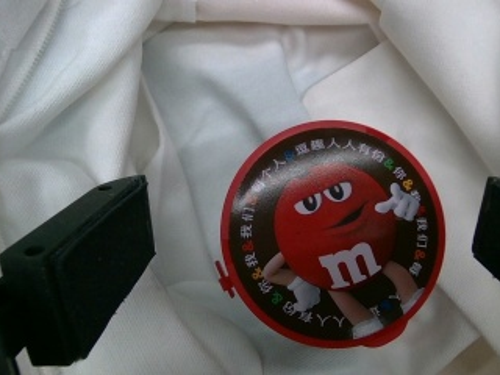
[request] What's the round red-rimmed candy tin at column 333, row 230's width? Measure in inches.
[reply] 2.5
